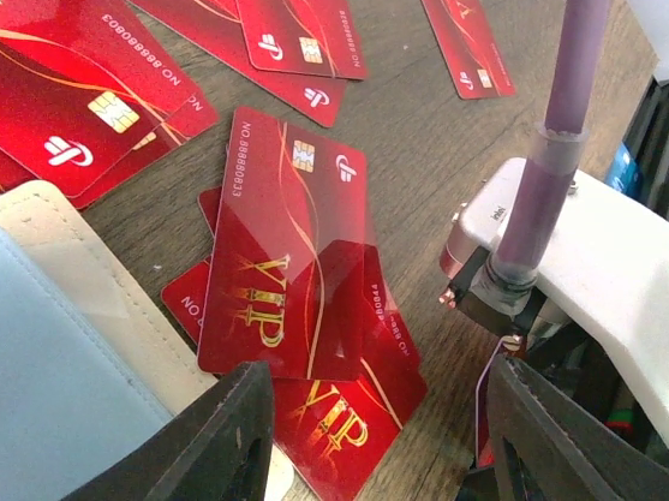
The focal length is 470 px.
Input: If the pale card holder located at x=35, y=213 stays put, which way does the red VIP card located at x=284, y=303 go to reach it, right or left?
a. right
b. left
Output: b
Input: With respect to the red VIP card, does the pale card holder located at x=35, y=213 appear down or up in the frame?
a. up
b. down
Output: a
